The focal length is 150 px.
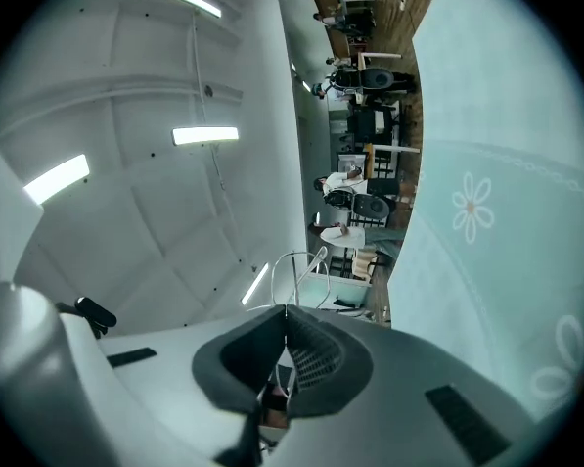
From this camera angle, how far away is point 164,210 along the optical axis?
6.394 ft

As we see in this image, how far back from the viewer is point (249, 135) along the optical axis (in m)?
3.051

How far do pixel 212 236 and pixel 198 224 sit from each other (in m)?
0.458

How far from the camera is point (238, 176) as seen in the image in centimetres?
332.0

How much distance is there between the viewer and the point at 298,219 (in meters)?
3.852

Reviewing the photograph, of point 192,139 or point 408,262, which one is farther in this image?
point 192,139

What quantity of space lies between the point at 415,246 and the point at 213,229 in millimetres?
3313

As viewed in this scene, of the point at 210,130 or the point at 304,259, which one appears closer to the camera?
the point at 210,130

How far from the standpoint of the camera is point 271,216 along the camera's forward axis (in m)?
4.067

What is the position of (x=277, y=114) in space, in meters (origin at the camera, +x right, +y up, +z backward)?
(-0.293, 2.560, -2.673)

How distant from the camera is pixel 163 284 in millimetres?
1978

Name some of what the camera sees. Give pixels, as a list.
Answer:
- desk (502, 123)
- glasses (297, 271)

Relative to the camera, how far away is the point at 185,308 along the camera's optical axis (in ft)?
7.679

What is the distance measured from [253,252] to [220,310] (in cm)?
186.5

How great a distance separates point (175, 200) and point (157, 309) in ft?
6.352

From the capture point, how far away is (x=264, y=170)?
343.0 centimetres

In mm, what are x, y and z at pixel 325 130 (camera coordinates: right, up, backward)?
(1413, 4280, -5426)

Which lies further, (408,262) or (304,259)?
(304,259)
